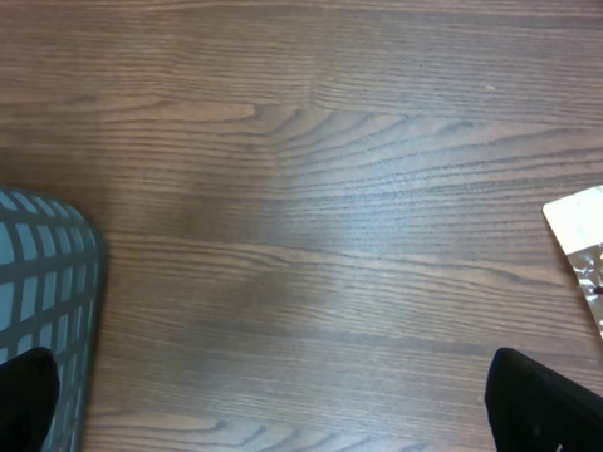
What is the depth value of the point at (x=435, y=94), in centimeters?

36.0 cm

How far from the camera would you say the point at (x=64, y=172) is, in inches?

14.0 in

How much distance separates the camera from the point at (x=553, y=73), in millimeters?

362 mm

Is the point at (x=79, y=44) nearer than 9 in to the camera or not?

no

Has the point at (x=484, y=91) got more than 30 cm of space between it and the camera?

yes

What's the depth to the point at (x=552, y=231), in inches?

14.3 in

